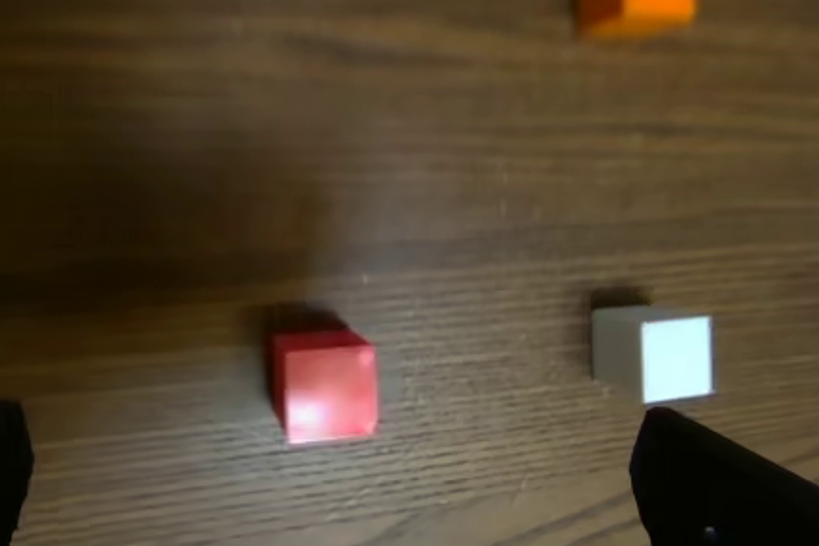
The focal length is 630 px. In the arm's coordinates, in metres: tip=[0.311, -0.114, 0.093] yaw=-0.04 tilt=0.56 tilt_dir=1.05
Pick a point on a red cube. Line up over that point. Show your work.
Red cube: pixel (326, 395)
Spot straight below the gripper: (254, 335)
Offset right in the picture: about 0.017 m
Offset up in the picture: about -0.012 m
Picture right, in the arm's axes = (cos(yaw), sin(yaw)) = (cos(-0.04), sin(-0.04)) = (0.999, -0.040)
Picture up, in the arm's axes = (-sin(yaw), cos(yaw)) = (0.040, 0.999)
Move = offset right * picture right + offset up * picture up = 0.017 * (0.999, -0.040) + (-0.012) * (0.040, 0.999) = (0.017, -0.013) m
Goal = tip + move = (0.311, -0.114) + (0.017, -0.013) = (0.328, -0.127) m
Distance to move = sqrt(0.017^2 + (-0.013)^2) = 0.021 m
Lined up already (within 0.02 m)? 0.021 >= 0.02, so no
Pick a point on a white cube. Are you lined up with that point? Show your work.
White cube: pixel (649, 339)
Spot straight below the gripper: (254, 335)
Offset right in the picture: about 0.121 m
Offset up in the picture: about 0.000 m
Picture right, in the arm's axes = (cos(yaw), sin(yaw)) = (cos(-0.04), sin(-0.04)) = (0.999, -0.040)
Picture up, in the arm's axes = (-sin(yaw), cos(yaw)) = (0.040, 0.999)
Move = offset right * picture right + offset up * picture up = 0.121 * (0.999, -0.040) + 0.000 * (0.040, 0.999) = (0.121, -0.005) m
Goal = tip + move = (0.311, -0.114) + (0.121, -0.005) = (0.432, -0.119) m
Distance to move = sqrt(0.121^2 + (-0.005)^2) = 0.121 m
Lined up (within 0.02 m)? 0.121 >= 0.02, so no
